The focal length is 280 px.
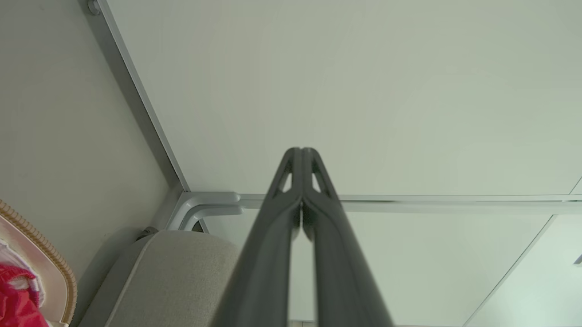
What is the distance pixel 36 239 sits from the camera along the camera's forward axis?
1.148 ft

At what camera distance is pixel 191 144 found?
0.777 metres

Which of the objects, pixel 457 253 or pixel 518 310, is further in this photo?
pixel 518 310

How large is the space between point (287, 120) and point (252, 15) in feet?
0.829

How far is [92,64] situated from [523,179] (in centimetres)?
115.1

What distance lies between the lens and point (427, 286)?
1.044 m

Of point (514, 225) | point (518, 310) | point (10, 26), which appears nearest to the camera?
point (10, 26)

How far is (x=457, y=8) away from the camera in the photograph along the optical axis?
51.8cm

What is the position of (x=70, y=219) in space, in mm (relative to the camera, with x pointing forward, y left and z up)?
(574, 465, -117)

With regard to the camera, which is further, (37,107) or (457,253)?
(457,253)

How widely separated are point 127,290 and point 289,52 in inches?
25.59

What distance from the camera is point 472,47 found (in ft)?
1.824

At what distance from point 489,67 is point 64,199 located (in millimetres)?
939

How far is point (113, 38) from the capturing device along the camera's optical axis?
24.05 inches

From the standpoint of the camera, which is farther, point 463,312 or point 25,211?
point 463,312

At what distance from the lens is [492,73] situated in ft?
1.904

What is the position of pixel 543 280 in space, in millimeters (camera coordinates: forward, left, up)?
(946, -915, -424)

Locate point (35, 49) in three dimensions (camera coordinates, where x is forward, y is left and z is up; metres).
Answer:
(0.511, 0.491, 0.220)

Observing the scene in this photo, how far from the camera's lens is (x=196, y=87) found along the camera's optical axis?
67.3 cm

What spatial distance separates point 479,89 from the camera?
60.5cm

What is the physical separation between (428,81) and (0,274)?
0.822 meters

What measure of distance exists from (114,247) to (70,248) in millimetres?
131

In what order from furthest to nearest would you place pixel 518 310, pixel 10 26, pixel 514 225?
pixel 518 310 → pixel 514 225 → pixel 10 26
